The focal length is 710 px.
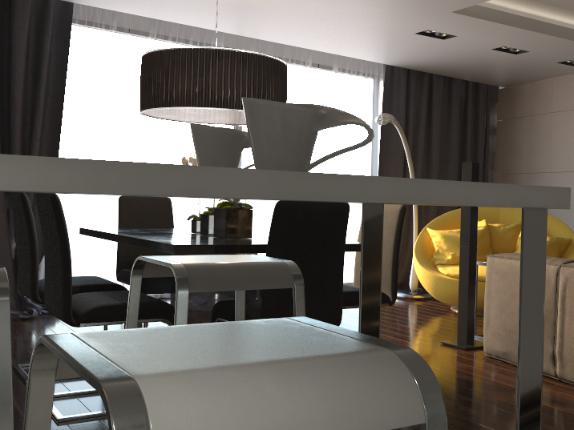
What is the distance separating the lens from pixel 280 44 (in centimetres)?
745

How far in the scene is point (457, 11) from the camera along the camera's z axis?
551cm

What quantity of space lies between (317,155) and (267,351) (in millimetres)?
7086

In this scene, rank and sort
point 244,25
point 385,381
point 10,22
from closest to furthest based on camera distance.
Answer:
point 385,381, point 10,22, point 244,25

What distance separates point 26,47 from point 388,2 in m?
2.91

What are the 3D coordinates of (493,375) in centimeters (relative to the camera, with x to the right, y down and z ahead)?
(118, 92, 398)

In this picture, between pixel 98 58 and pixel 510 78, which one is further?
pixel 510 78

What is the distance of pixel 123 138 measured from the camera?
648 cm

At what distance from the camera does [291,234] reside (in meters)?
2.95

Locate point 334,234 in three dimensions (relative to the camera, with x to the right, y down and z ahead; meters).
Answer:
(0.21, 0.08, 3.06)

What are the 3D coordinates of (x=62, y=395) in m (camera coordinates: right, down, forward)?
(-1.06, 0.86, 3.42)

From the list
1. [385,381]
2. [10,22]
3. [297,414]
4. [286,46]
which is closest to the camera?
[297,414]

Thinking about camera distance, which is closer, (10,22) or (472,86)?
(10,22)

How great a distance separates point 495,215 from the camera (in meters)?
6.95

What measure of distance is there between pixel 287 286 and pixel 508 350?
282 centimetres

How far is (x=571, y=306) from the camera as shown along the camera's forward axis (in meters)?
3.72

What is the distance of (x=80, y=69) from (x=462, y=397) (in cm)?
436

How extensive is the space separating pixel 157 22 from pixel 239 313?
5113 millimetres

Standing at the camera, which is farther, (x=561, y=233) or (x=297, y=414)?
(x=561, y=233)

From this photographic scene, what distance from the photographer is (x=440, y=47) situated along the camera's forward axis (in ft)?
22.1

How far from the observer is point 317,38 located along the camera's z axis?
659 cm

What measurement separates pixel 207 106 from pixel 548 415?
2207 mm

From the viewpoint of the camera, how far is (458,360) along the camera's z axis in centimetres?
436
